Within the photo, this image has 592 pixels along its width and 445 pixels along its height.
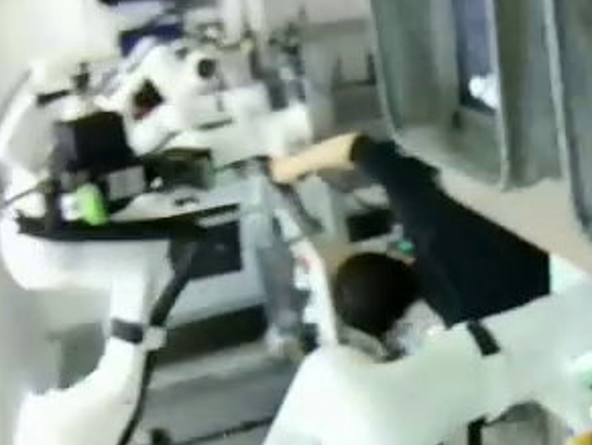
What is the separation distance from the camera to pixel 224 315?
17.878 feet

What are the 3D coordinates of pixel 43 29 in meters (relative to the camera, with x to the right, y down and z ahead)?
(-1.912, -1.438, 5.245)

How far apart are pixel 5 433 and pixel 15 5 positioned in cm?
308.3

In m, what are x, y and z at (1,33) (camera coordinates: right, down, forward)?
(-2.235, -1.413, 5.174)

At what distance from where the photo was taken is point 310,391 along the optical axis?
2.697 ft

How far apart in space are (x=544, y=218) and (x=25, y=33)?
5.253 meters

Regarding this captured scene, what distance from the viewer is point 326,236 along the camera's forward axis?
247.9 centimetres

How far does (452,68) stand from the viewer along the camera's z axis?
81.4 cm

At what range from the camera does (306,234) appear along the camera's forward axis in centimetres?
249.2

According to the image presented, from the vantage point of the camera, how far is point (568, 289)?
882 mm

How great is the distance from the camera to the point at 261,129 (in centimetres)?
223.0

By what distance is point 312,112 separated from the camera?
217.0cm

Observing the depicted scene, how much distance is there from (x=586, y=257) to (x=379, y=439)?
0.279 m

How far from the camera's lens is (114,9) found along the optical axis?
17.397 feet

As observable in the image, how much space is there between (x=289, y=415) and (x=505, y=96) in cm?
45.8

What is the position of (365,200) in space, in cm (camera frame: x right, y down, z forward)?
(22.5, -7.4, 244.5)
